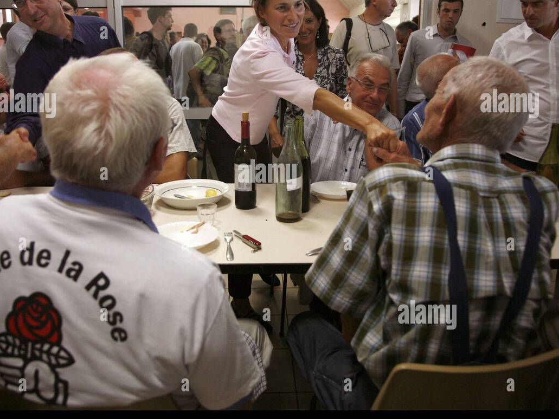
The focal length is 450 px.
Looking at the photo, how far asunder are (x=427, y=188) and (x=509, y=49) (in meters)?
2.68

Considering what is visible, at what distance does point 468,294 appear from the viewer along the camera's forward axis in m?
1.02

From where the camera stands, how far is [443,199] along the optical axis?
1.02 m

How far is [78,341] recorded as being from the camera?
771 mm

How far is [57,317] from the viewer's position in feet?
2.54

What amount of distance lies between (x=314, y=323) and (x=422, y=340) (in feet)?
1.53

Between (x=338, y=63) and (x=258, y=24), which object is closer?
(x=258, y=24)

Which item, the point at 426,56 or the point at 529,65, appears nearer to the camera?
the point at 529,65

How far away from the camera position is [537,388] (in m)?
0.98

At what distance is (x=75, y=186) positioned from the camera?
0.83m

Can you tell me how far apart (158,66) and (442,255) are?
13.4 ft

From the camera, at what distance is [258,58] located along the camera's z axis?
222 centimetres

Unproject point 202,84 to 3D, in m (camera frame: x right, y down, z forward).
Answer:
(-0.78, -1.26, 4.46)

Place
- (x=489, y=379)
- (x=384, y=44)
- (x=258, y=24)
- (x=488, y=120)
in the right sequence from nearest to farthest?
1. (x=489, y=379)
2. (x=488, y=120)
3. (x=258, y=24)
4. (x=384, y=44)

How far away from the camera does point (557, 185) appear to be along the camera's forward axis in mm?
2158

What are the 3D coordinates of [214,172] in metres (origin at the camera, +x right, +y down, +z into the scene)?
(-0.69, -0.39, 4.71)

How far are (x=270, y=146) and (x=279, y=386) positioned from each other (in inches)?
58.4

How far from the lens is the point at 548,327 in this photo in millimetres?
1260

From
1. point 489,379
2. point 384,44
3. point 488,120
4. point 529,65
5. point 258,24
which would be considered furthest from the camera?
point 384,44

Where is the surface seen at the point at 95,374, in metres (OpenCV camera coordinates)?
(-0.32, 0.29, 0.78)

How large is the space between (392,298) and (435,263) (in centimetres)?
14

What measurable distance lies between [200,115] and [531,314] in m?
3.76

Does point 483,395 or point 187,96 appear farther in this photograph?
point 187,96
